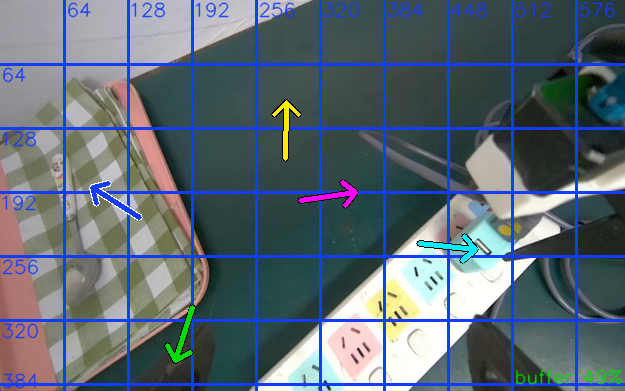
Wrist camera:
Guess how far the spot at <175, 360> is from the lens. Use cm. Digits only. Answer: 7.9
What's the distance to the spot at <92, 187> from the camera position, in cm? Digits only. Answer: 33.1
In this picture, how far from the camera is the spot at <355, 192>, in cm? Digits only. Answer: 28.2
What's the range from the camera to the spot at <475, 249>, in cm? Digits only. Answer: 17.7
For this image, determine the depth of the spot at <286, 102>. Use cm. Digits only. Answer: 33.1
